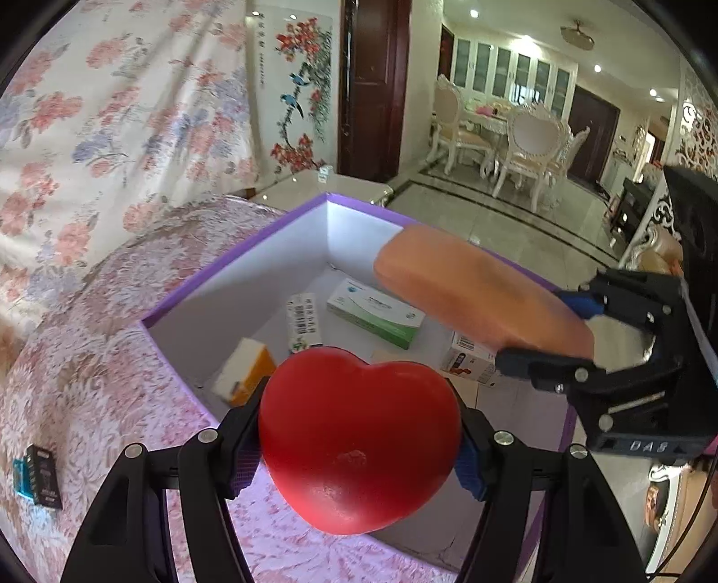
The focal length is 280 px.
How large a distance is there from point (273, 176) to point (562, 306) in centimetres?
120.5

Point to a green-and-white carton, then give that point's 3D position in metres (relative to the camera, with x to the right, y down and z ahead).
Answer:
(375, 311), at (0.018, 0.022, 0.301)

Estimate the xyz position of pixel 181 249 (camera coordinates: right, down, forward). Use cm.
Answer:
(-31.2, -7.9, 41.4)

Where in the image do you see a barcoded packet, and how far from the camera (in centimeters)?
(303,320), 27.7 centimeters

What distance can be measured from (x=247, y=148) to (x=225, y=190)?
0.18m

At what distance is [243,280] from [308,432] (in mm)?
211

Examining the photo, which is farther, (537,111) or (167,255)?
(537,111)

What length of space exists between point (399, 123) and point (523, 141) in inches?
42.39

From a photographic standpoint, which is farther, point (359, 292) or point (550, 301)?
point (359, 292)

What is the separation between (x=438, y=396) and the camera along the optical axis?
7.3 centimetres

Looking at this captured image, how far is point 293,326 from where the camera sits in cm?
27.1

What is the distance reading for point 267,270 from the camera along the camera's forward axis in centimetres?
27.2

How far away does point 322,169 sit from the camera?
110.8cm

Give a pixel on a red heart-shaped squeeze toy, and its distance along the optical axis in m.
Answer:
(359, 435), 0.062 m

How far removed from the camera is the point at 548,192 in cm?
242.9

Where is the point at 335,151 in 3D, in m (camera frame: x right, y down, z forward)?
(-0.130, -0.806, 1.447)

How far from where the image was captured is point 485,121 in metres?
2.29

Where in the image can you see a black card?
(37,475)

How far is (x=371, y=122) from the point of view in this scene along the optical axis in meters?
1.74

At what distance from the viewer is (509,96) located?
3.15 metres

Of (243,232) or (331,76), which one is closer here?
(243,232)
